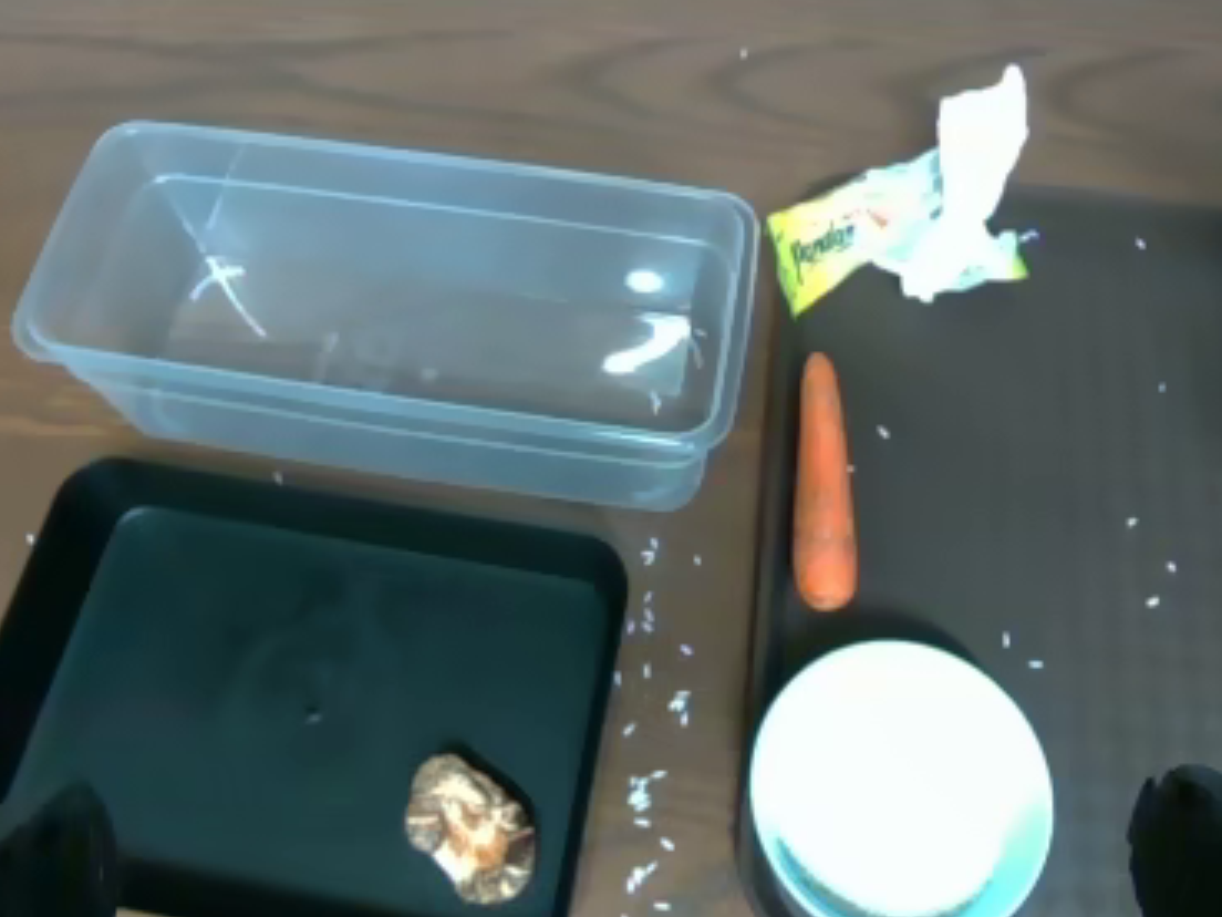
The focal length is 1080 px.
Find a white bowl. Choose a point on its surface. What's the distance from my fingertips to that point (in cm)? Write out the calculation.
Where the fingertips would meet: pixel (618, 827), depth ~ 9.5 cm
White bowl: pixel (898, 745), depth ~ 46.1 cm
Forward = object depth - fingertip depth = 46.1 - 9.5 = 36.6 cm
Right of the fingertips ~ 11.6 cm
Down from the fingertips ~ 9.5 cm
Distance = sqrt(forward**2 + right**2 + down**2) = sqrt(36.6**2 + 11.6**2 + 9.5**2) = 39.6 cm
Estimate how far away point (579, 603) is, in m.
0.51
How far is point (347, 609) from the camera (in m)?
0.51
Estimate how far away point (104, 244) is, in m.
0.52
